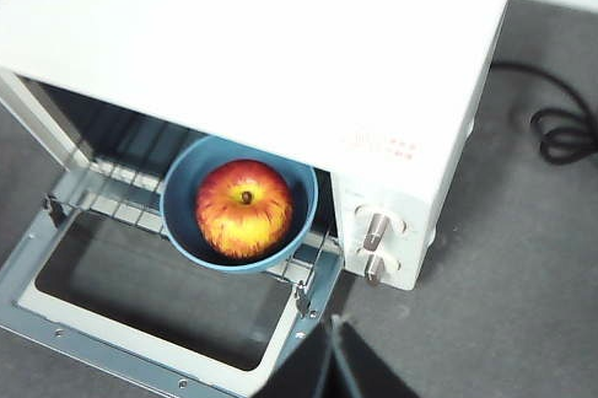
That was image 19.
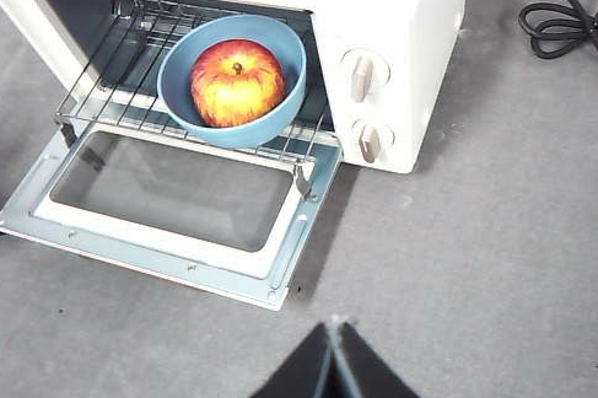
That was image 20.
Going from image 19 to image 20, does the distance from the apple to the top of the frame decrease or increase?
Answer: Decrease.
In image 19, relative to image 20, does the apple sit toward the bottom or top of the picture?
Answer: Bottom.
